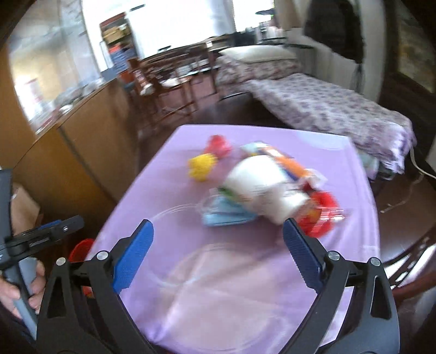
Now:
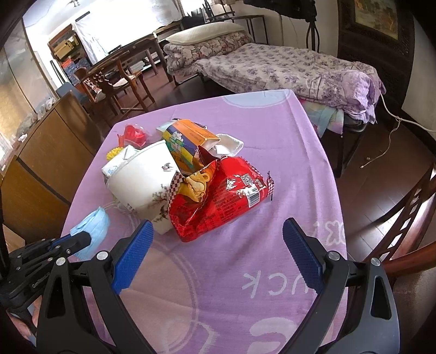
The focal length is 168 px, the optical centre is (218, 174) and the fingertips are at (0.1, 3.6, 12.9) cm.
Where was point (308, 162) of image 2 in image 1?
[360, 201]
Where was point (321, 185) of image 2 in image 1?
[368, 221]
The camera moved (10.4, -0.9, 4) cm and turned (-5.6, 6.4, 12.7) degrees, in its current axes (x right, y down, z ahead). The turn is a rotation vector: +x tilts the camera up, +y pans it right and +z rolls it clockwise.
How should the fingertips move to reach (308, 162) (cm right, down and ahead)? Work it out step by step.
In image 1: (360, 201)
Lens distortion: too large to triangulate
Estimated depth ≈ 19.5 cm
Right of the camera ≈ 11.6 cm
Down from the camera ≈ -1.6 cm
Offset = (right, down, depth) - fingertips = (11.6, -1.6, 19.5) - (0.1, 3.6, 12.9) = (11.5, -5.2, 6.6) cm
Between the fingers? no
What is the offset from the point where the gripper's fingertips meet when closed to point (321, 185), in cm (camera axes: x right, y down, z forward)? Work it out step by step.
In image 1: (368, 221)
Lens distortion: too large to triangulate
Estimated depth ≈ 17.2 cm
Right of the camera ≈ 12.2 cm
Down from the camera ≈ 1.4 cm
Offset = (right, down, depth) - fingertips = (12.2, 1.4, 17.2) - (0.1, 3.6, 12.9) = (12.1, -2.2, 4.3) cm
Between the fingers? no
